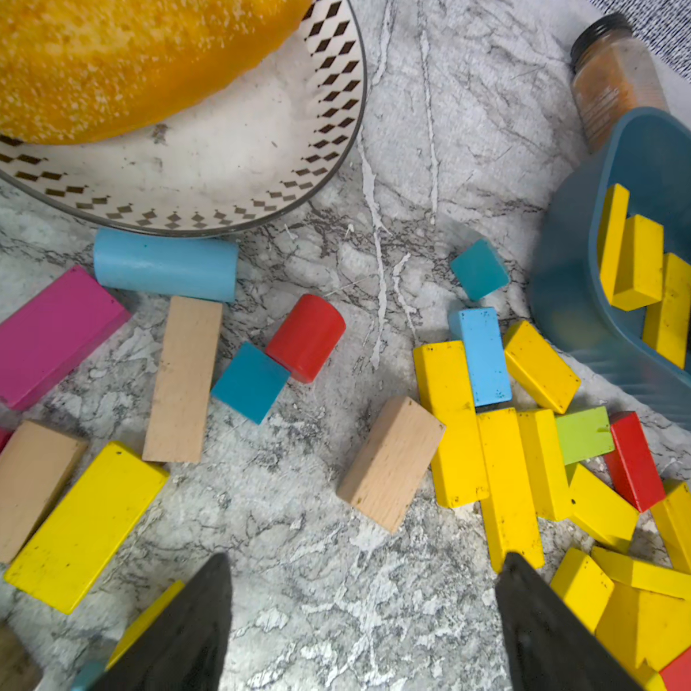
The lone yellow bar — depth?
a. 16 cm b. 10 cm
a.
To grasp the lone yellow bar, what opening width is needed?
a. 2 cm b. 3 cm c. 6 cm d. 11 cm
b.
